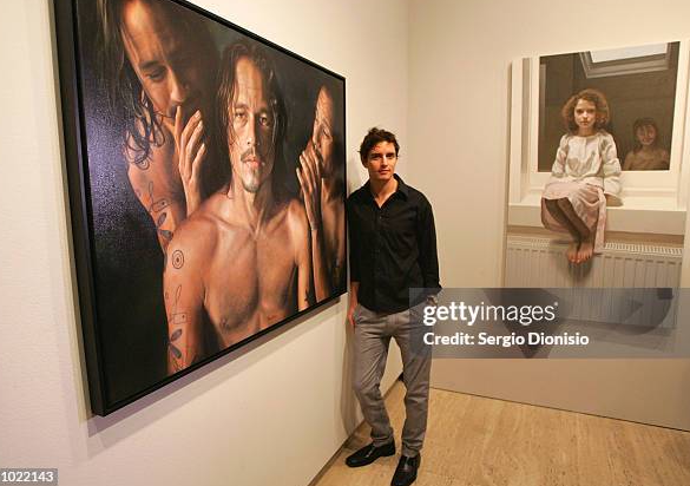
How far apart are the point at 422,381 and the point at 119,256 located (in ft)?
5.21

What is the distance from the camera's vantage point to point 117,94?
100cm

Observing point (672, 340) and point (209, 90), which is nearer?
point (209, 90)

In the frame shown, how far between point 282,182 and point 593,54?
1982 mm

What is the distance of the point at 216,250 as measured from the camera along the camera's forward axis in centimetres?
132

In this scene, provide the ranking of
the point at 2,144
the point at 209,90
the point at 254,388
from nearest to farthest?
the point at 2,144
the point at 209,90
the point at 254,388

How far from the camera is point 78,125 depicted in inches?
36.5

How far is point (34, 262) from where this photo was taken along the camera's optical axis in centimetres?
91

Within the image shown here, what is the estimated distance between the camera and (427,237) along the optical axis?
6.95 feet

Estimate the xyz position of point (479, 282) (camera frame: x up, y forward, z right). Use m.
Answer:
(-0.27, 2.91, 0.91)

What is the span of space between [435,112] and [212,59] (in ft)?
6.29

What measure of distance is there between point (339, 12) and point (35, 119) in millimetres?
1543

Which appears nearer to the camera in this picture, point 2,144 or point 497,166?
point 2,144

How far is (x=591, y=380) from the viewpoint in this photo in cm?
267

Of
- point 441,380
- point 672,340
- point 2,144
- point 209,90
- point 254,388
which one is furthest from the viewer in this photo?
point 441,380

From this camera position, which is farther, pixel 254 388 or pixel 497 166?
pixel 497 166

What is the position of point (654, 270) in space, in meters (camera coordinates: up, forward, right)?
(-0.15, 2.40, 1.72)

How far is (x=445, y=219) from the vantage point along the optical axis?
2945mm

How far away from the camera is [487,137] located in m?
2.75

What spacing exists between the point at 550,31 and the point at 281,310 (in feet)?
7.42

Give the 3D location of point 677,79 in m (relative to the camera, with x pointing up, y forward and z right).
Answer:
(0.86, 2.26, 1.75)

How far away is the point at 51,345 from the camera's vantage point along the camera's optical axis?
95cm

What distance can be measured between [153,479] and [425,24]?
2.86m
